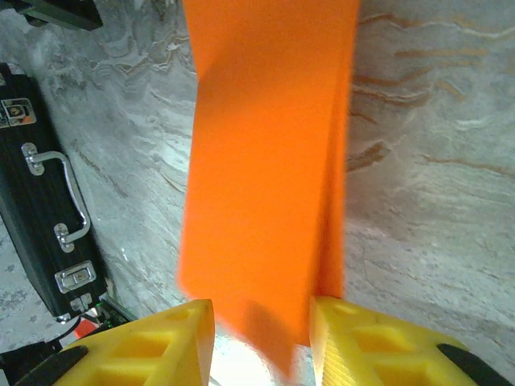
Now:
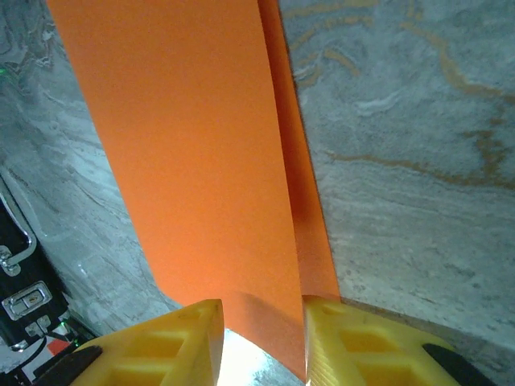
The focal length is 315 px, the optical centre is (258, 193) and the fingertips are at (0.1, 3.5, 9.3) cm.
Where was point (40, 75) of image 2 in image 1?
[153, 77]
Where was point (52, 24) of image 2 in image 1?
[182, 38]
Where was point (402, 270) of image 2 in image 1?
[474, 251]
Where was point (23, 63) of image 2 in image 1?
[138, 66]
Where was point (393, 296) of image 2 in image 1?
[462, 273]
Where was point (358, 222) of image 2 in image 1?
[441, 211]
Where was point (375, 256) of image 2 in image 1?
[451, 239]
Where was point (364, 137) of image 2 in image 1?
[458, 146]
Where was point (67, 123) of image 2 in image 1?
[168, 118]
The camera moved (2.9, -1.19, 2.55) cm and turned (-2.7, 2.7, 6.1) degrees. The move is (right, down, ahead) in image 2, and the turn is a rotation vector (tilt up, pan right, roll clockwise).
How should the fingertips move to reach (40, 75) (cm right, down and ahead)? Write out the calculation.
In image 1: (153, 77)
Lens distortion: small
With the camera's turn undone = (153, 77) rotated by (2.7, -2.7, -6.1) degrees = (121, 71)
Disparity in x = 121 − 40 = 81 px
Pixels from centre = 121 − 258 = -137 px
Depth = (focal length × move right − pixels from centre × move ahead) / disparity = (315 × 2.9 − (-137) × 2.55) / 81 = (913.5 − (-349.35)) / 81 = 1262.85 / 81 = 15.6 cm
Right of the camera = (x − centre x) × depth / focal length = (40 − 258) × 15.6 / 315 = -10.8 cm
Down from the camera = (y − centre y) × depth / focal length = (75 − 193) × 15.6 / 315 = -5.8 cm
From the fingertips = (right, down, depth) − fingertips = (-10.8, -5.8, 15.6) − (0.1, 3.5, 9.3) = (-10.9, -9.3, 6.3) cm
Is that point where the fingertips would close? no
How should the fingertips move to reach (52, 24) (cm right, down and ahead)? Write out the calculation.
In image 1: (182, 38)
Lens distortion: small
With the camera's turn undone = (182, 38) rotated by (2.7, -2.7, -6.1) degrees = (146, 27)
Disparity in x = 146 − 52 = 94 px
Pixels from centre = 146 − 258 = -112 px
Depth = (focal length × move right − pixels from centre × move ahead) / disparity = (315 × 2.9 − (-112) × 2.55) / 94 = (913.5 − (-285.6)) / 94 = 1199.1 / 94 = 12.8 cm
Right of the camera ≈ -8.5 cm
Down from the camera ≈ -7.0 cm
From the fingertips = (right, down, depth) − fingertips = (-8.5, -7.0, 12.8) − (0.1, 3.5, 9.3) = (-8.6, -10.5, 3.5) cm
Is that point where the fingertips would close? no
